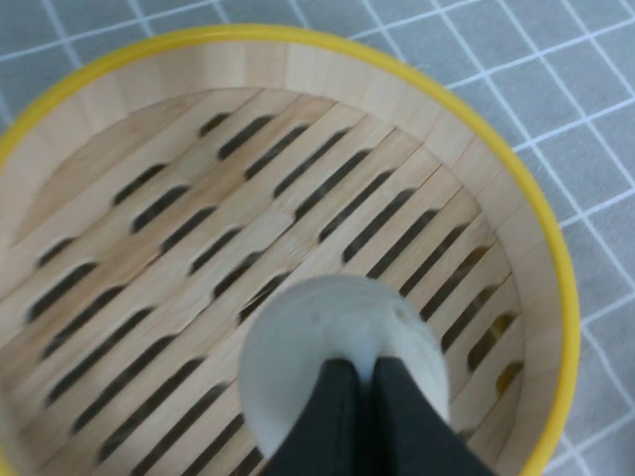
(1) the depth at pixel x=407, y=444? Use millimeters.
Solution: 83
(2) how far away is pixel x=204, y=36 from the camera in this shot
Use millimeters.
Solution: 245
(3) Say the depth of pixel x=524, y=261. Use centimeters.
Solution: 24.9
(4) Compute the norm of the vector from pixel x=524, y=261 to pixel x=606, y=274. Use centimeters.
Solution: 8.1
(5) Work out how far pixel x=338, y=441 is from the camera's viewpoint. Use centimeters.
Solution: 8.4
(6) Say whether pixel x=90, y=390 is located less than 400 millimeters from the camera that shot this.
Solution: yes
